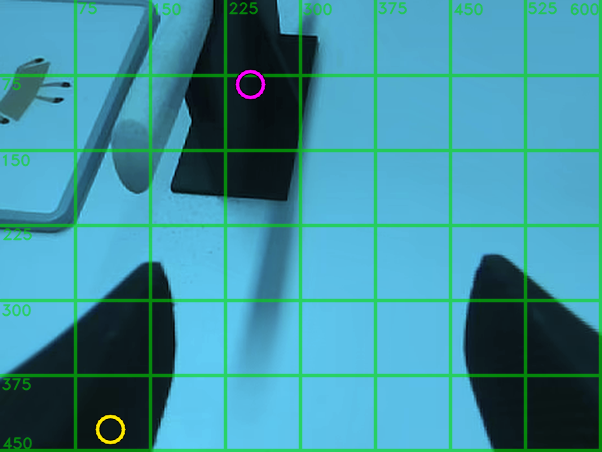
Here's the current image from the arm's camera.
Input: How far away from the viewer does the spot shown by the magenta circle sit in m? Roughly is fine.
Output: 0.40
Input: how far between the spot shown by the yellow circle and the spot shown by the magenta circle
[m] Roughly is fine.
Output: 0.33
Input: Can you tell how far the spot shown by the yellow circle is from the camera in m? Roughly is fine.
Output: 0.09
